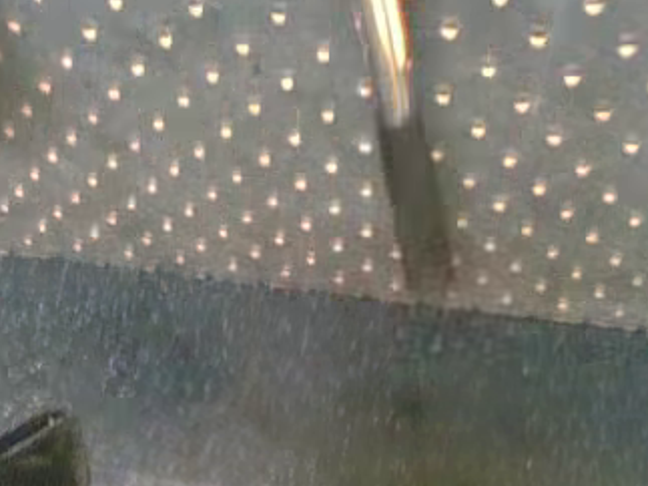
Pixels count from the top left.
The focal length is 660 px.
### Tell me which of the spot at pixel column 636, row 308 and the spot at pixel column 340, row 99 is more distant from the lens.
The spot at pixel column 636, row 308.

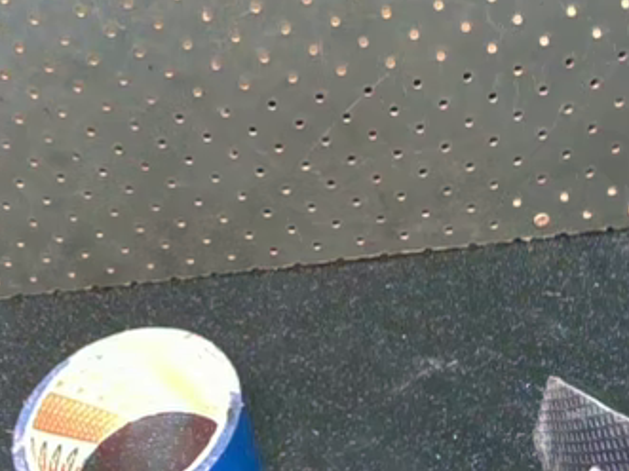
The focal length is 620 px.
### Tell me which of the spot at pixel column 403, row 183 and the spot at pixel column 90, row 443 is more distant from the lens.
The spot at pixel column 403, row 183.

